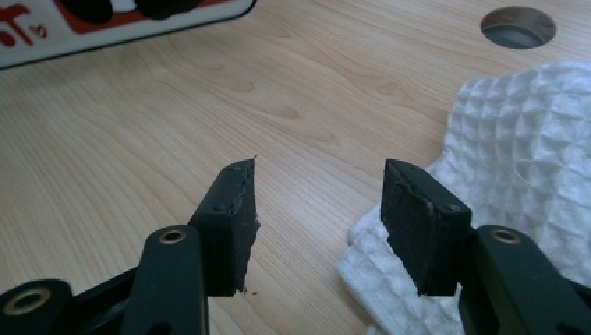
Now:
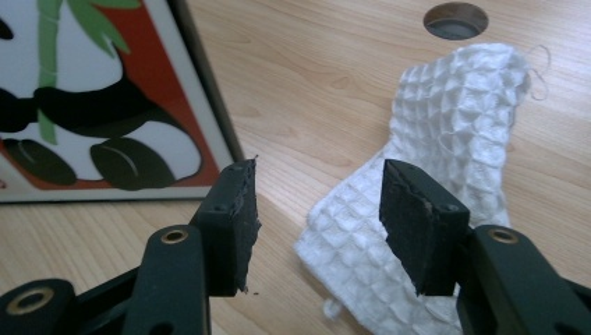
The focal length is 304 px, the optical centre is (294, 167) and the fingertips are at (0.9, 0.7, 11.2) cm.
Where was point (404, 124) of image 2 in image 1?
[463, 142]
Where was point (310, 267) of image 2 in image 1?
[354, 291]
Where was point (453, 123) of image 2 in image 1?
[532, 150]
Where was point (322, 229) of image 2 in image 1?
[369, 251]
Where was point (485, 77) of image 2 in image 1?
[578, 101]
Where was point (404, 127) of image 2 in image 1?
[462, 145]
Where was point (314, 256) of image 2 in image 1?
[360, 279]
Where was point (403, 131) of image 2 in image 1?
[461, 149]
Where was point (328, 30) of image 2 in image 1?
[374, 29]
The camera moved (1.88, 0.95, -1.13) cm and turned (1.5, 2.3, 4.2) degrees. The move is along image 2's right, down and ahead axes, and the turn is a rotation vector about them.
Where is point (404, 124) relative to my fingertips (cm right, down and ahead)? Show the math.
In image 1: (463, 142)
Lens distortion: small
With the camera's turn undone = (463, 142) rotated by (-1.5, -2.3, -4.2) degrees = (445, 139)
Parallax in x = 445 − 404 = 41 px
Pixels from centre = 445 − 294 = 151 px
Depth = (focal length × move right − pixels from centre × move ahead) / parallax = (304 × 1.88 − 151 × (-1.13)) / 41 = (571.52 − (-170.63)) / 41 = 742.15 / 41 = 18.1 cm
Right of the camera = (x − centre x) × depth / focal length = (404 − 294) × 18.1 / 304 = 6.5 cm
Down from the camera = (y − centre y) × depth / focal length = (124 − 167) × 18.1 / 304 = -2.6 cm
From the fingertips = (right, down, depth) − fingertips = (6.5, -2.6, 18.1) − (0.9, 0.7, 11.2) = (5.6, -3.3, 6.9) cm
Between the fingers? no
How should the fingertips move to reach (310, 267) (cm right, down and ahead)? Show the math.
In image 1: (354, 291)
Lens distortion: small
With the camera's turn undone = (354, 291) rotated by (-1.5, -2.3, -4.2) degrees = (351, 295)
Parallax in x = 351 − 310 = 41 px
Pixels from centre = 351 − 294 = 57 px
Depth = (focal length × move right − pixels from centre × move ahead) / parallax = (304 × 1.88 − 57 × (-1.13)) / 41 = (571.52 − (-64.41)) / 41 = 635.93 / 41 = 15.5 cm
Right of the camera = (x − centre x) × depth / focal length = (310 − 294) × 15.5 / 304 = 0.8 cm
Down from the camera = (y − centre y) × depth / focal length = (267 − 167) × 15.5 / 304 = 5.1 cm
From the fingertips = (right, down, depth) − fingertips = (0.8, 5.1, 15.5) − (0.9, 0.7, 11.2) = (-0.1, 4.4, 4.3) cm
Between the fingers? no
